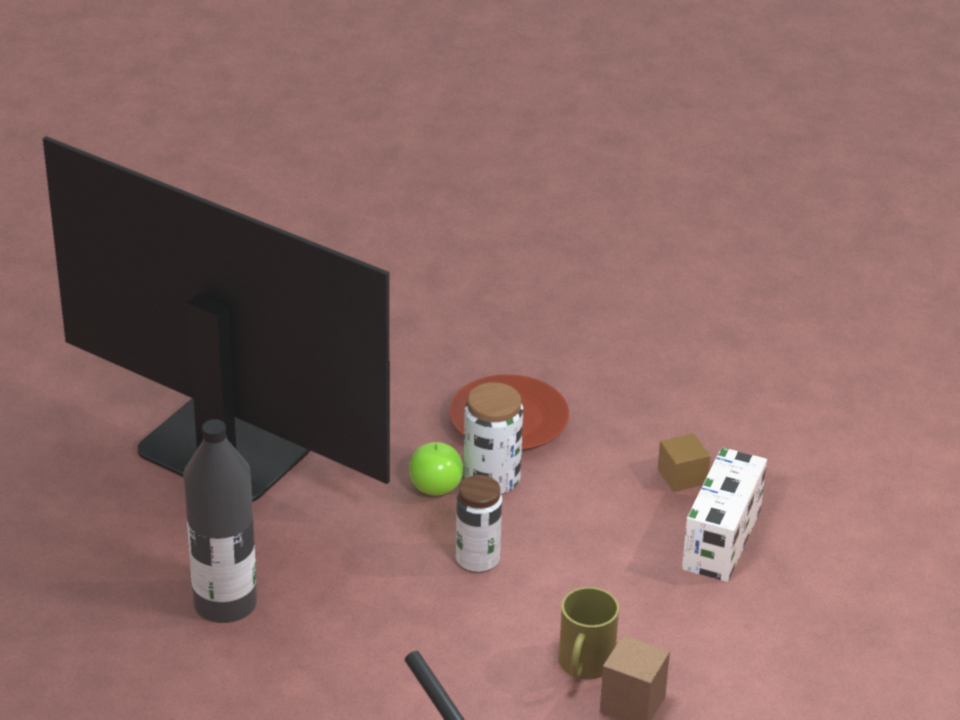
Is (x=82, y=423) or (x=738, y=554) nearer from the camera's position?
(x=738, y=554)

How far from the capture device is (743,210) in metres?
3.97

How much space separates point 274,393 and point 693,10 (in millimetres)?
1596

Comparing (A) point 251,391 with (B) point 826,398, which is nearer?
(A) point 251,391

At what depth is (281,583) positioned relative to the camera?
3.21 metres

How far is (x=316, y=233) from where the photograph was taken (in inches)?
153.09

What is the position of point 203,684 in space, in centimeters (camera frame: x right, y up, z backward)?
(-36.7, -43.0, -305.5)

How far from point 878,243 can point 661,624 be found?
3.341ft

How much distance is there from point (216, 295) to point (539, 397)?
0.56 meters

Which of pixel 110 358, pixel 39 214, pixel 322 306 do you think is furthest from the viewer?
pixel 39 214

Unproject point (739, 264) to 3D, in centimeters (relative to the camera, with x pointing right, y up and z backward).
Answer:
(43.3, 15.9, -384.2)

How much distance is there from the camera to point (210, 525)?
3038 millimetres

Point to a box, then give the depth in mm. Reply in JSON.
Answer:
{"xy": [634, 680], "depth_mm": 2967}

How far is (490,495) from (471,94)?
1283 mm

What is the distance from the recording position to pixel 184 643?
3115 mm

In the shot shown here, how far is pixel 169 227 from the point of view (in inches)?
127.26

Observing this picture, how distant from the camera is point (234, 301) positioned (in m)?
3.24

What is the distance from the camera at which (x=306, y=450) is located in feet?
11.24

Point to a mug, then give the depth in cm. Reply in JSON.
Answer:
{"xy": [587, 631], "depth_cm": 302.3}
